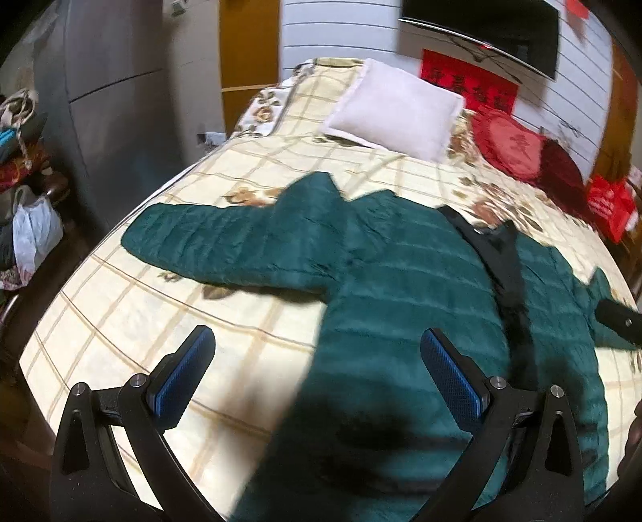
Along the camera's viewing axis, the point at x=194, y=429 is 16.9 centimeters out.
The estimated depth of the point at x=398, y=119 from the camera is 63.1 centimeters.
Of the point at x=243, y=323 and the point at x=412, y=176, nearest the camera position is the point at x=243, y=323.
